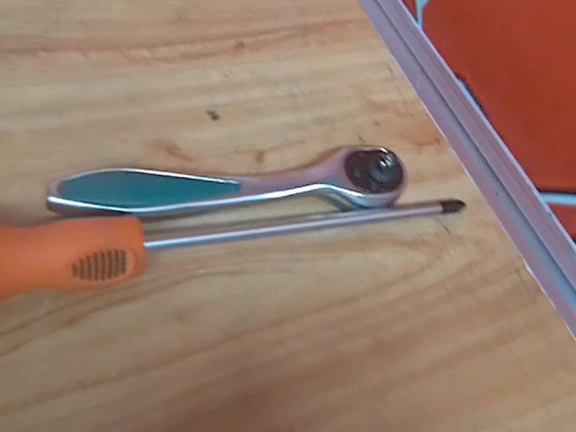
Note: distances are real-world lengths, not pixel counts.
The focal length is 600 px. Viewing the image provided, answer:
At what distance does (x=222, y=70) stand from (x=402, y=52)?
0.13 metres

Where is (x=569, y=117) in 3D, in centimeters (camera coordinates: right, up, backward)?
(15.9, 5.4, -33.4)

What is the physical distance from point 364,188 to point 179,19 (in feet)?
0.45

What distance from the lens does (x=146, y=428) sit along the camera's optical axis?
0.20 m

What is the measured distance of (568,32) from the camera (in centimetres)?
32.5

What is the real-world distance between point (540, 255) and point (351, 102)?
0.12 m

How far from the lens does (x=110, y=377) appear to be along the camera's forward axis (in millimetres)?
204

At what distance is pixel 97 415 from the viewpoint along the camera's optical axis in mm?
197

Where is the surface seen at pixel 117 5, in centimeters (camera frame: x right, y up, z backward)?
(-9.1, 10.5, -30.7)

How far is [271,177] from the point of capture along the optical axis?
264 mm

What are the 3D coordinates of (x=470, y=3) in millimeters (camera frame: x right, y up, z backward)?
(120, 132, -384)

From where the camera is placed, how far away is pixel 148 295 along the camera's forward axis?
0.22 meters

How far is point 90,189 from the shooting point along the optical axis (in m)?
0.23

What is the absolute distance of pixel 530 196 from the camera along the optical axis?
351 mm

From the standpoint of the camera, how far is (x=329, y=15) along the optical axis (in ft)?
1.14

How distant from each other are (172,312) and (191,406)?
3.3 centimetres
